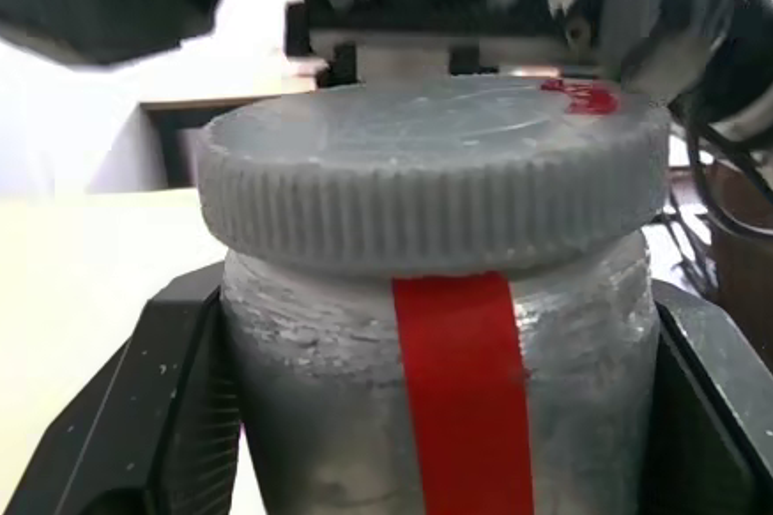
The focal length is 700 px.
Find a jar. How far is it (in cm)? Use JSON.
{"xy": [437, 415], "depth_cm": 6.2}
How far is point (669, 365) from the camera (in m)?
0.071
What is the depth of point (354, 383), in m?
0.063
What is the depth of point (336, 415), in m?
0.065
